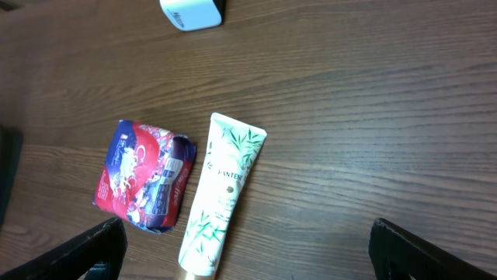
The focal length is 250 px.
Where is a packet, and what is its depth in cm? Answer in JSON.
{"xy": [151, 154], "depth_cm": 32.6}
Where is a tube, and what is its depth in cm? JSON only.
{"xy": [235, 140], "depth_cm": 30.4}
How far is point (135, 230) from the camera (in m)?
0.383
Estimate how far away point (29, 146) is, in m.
0.537
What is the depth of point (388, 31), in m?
0.304
